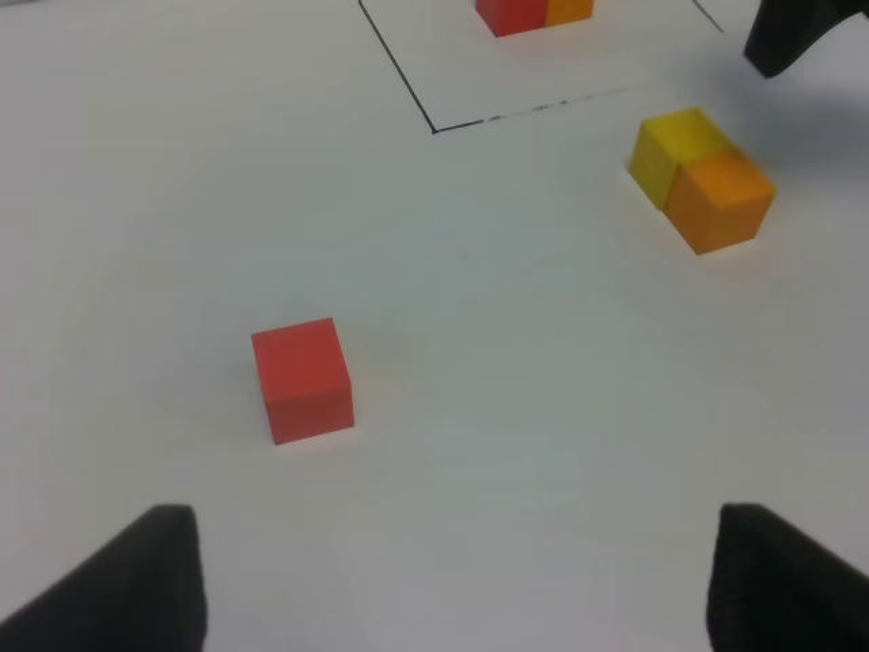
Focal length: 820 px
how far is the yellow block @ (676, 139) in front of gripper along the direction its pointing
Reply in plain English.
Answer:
For the fingertips to be even with the yellow block @ (676, 139), the arm must advance 386 mm.
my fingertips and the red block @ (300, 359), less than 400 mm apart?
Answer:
Yes.
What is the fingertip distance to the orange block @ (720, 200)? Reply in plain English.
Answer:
The orange block @ (720, 200) is located 377 mm from the end effector's fingertips.
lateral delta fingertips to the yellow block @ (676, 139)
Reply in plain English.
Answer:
To be in line with the yellow block @ (676, 139), the fingertips should slide 136 mm to the right.
